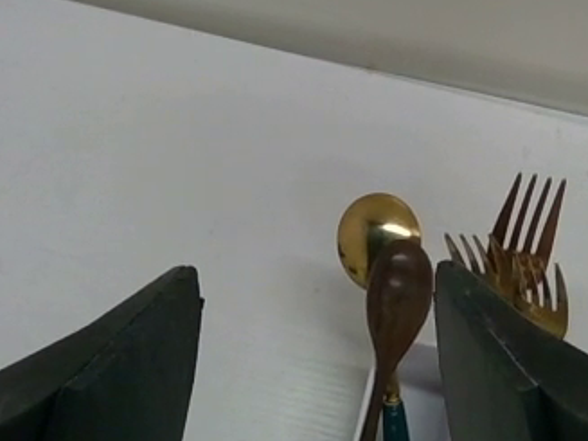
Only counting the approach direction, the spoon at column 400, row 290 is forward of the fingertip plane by 9.1 cm.
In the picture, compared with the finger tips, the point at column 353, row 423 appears lower.
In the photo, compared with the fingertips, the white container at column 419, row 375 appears lower.
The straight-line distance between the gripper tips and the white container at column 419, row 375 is 27.2 cm.
